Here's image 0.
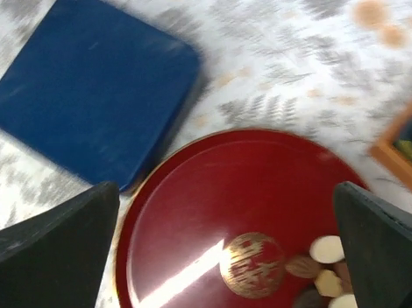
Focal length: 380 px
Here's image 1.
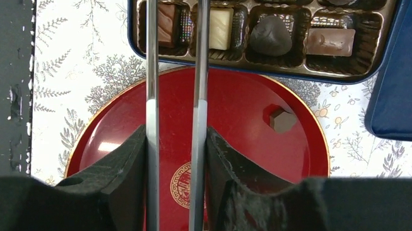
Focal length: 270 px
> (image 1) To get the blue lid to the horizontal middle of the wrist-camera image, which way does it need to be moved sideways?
left
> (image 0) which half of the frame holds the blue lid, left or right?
left
